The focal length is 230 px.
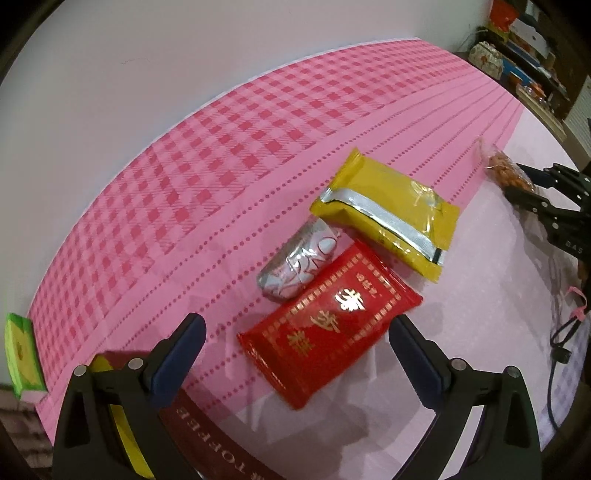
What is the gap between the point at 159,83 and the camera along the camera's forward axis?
171mm

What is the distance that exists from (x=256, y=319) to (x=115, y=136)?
26.2 centimetres

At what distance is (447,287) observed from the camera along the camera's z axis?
0.134 metres

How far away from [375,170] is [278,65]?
0.812ft

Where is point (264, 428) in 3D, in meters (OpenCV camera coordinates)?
(-0.021, 0.119, 0.116)

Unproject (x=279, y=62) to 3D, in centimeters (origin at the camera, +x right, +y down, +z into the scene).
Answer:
(-2.4, -26.8, 24.5)

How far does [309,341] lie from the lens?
4.81 inches

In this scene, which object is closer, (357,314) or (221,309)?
(357,314)

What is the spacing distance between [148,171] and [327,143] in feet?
0.630

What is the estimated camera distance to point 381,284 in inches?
5.10

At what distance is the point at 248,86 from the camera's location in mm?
235

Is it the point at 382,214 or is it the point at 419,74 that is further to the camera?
the point at 419,74

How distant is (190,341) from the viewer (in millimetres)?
87

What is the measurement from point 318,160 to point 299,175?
0.022 m

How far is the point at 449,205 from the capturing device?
0.136m

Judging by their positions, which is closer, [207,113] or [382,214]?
[382,214]

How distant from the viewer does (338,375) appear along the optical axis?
11.7 centimetres
